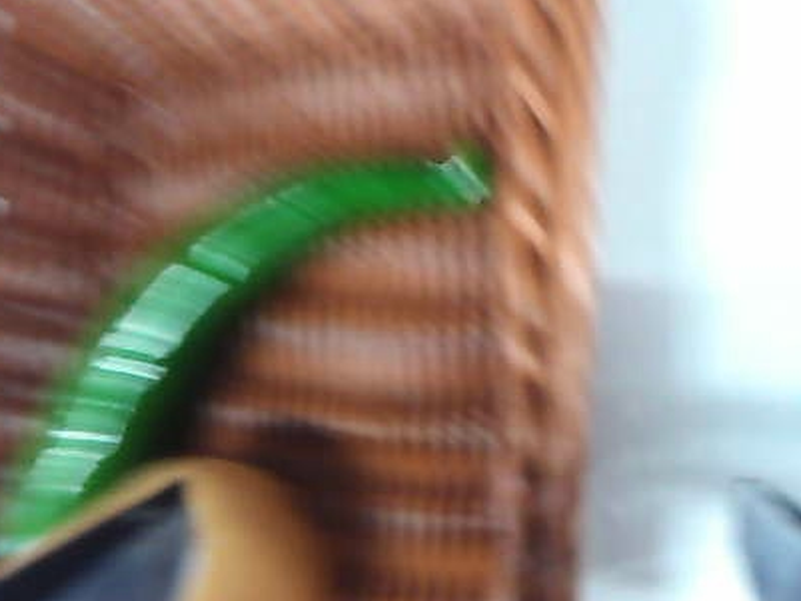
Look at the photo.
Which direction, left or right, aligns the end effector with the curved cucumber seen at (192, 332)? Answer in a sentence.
For alignment with the curved cucumber seen at (192, 332), the direction of travel is left.
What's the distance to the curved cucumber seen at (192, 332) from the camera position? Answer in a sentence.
Measured from the camera, the curved cucumber seen at (192, 332) is 22.5 centimetres away.
